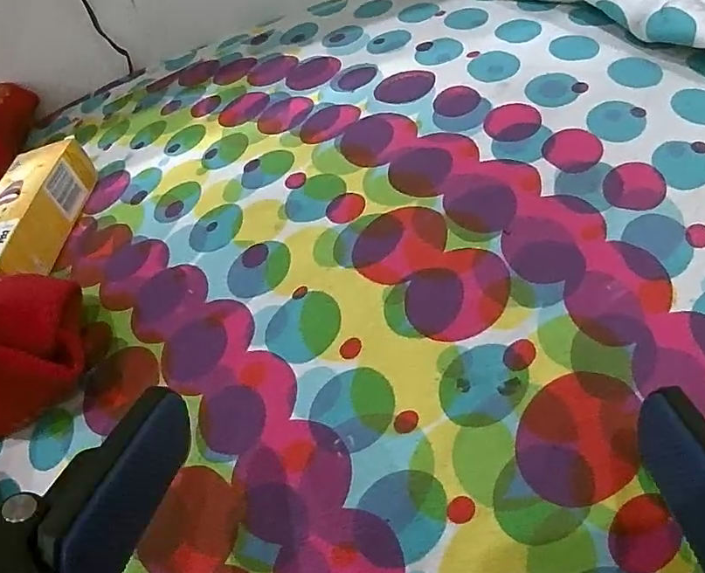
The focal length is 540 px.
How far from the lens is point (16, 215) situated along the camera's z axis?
0.718 feet

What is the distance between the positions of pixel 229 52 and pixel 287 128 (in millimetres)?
118

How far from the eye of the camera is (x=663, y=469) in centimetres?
9.2

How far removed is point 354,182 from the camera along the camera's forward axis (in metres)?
0.203

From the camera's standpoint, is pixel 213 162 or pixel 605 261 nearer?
pixel 605 261

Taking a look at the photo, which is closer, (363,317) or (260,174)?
(363,317)

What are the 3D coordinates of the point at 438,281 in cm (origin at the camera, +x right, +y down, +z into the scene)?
(2.6, -0.1, 16.2)

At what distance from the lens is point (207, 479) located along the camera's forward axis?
14.6 centimetres

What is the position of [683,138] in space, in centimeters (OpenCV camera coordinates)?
(12.1, -5.3, 16.6)

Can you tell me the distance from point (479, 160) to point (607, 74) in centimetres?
7.7

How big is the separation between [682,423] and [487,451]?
0.172ft

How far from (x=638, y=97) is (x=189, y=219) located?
19.4 centimetres

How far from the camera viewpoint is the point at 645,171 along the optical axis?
163mm

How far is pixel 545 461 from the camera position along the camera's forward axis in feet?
0.394

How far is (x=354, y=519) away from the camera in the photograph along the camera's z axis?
0.127 metres

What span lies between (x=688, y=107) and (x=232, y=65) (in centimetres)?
25.2

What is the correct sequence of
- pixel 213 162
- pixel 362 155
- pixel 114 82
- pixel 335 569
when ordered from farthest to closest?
pixel 114 82 → pixel 213 162 → pixel 362 155 → pixel 335 569

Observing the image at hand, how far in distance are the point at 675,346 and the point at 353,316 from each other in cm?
9.5

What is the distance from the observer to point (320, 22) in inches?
11.98

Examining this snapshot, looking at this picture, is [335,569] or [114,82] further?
[114,82]

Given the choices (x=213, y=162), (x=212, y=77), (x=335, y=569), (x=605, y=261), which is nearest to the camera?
(x=335, y=569)

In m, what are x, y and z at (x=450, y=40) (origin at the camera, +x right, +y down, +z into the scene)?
(0.048, -0.124, 0.249)

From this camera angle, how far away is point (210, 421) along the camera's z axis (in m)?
0.157
